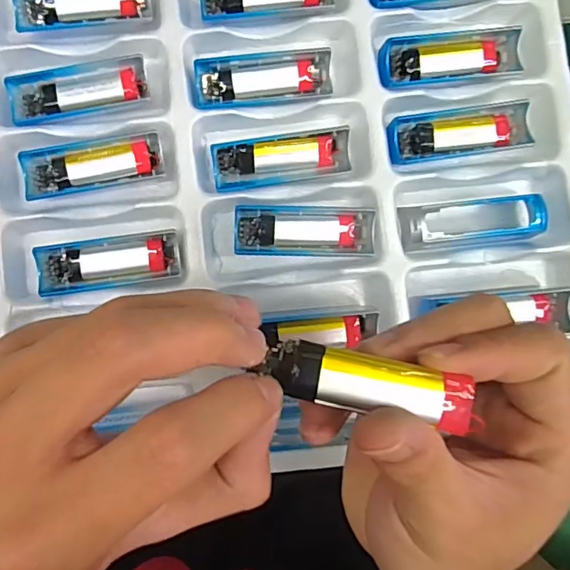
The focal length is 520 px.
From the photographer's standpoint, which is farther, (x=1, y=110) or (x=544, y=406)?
(x=1, y=110)

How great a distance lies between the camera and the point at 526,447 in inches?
7.24

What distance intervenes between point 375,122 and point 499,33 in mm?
94

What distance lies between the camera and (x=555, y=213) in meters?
0.321

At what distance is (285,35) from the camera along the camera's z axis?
1.002ft

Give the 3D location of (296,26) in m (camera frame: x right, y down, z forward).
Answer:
(0.006, -0.157, 0.303)

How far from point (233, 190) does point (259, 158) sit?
0.023m

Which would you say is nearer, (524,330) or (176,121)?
(524,330)

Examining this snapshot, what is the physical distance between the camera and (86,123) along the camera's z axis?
28.9 cm

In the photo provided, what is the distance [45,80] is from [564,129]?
30.3cm

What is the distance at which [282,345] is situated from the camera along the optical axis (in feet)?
0.577

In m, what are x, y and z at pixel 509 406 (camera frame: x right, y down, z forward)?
(0.075, 0.040, 0.190)

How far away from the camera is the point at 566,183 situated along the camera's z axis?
31.3 cm

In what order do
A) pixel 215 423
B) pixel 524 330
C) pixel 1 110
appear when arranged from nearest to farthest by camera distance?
pixel 215 423 < pixel 524 330 < pixel 1 110

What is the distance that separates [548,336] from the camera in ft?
0.583

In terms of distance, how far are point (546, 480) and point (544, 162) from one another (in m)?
0.198

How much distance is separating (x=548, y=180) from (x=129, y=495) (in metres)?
0.298

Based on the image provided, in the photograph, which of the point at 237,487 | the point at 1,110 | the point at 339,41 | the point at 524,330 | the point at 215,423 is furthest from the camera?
the point at 339,41

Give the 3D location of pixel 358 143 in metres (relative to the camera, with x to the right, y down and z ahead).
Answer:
(0.044, -0.087, 0.313)

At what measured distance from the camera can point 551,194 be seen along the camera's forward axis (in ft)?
1.052

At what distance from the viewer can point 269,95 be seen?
30.0 centimetres

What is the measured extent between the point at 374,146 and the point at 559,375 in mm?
170
